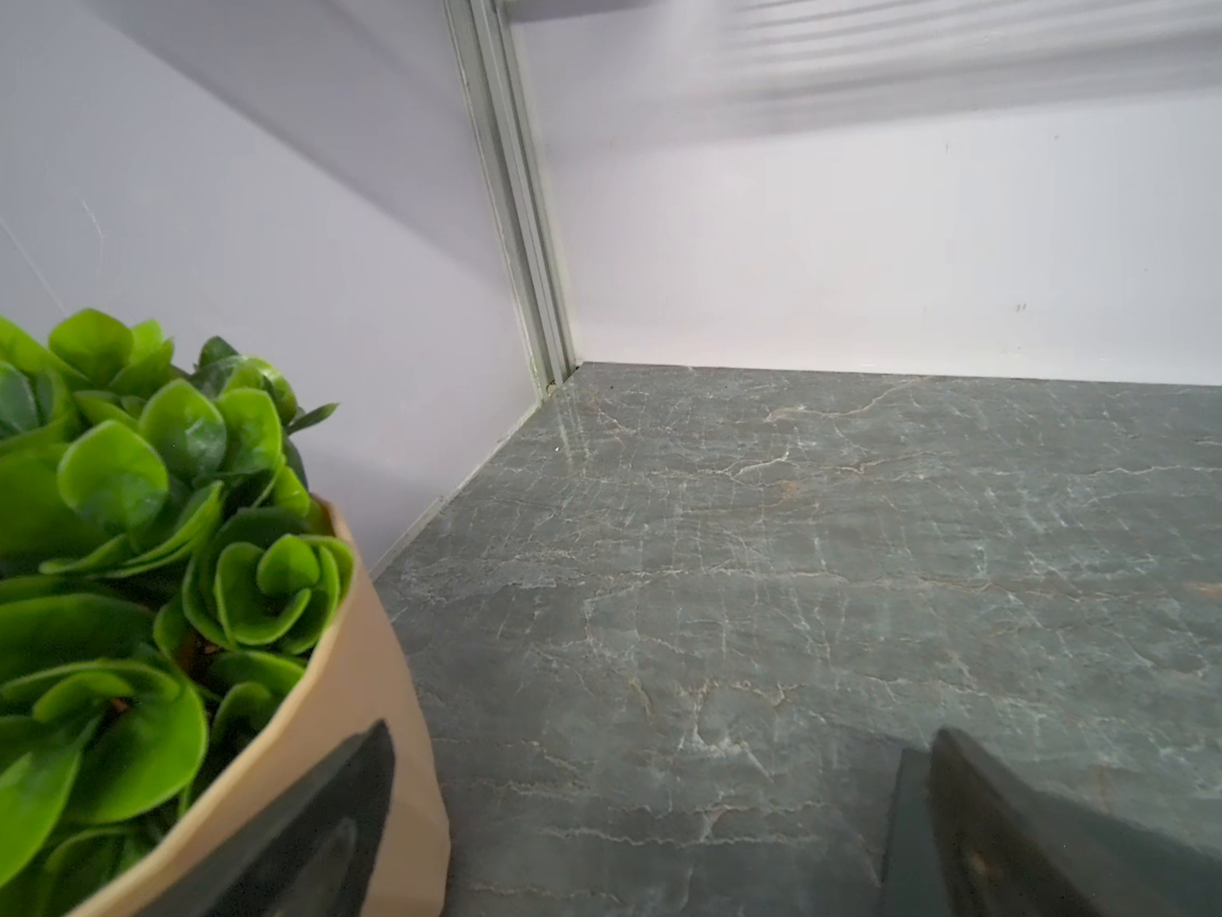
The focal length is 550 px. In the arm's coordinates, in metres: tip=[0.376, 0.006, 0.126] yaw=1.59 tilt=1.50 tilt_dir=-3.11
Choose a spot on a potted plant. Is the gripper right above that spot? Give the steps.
Potted plant: pixel (73, 567)
Going straight down, the gripper lands: below the picture
Error right in the picture ~ -0.099 m
Error up in the picture ~ 0.021 m
Picture right, in the arm's axes = (cos(yaw), sin(yaw)) = (cos(1.59), sin(1.59)) = (-0.019, 1.000)
Picture up, in the arm's axes = (-sin(yaw), cos(yaw)) = (-1.000, -0.019)
Move = error right * picture right + error up * picture up = -0.099 * (-0.019, 1.000) + 0.021 * (-1.000, -0.019) = (-0.019, -0.099) m
Goal = tip + move = (0.376, 0.006) + (-0.019, -0.099) = (0.357, -0.093) m
Length of the move = sqrt((-0.019)**2 + (-0.099)**2) = 0.101 m
Lined up (within 0.02 m)? 0.101 >= 0.02, so no
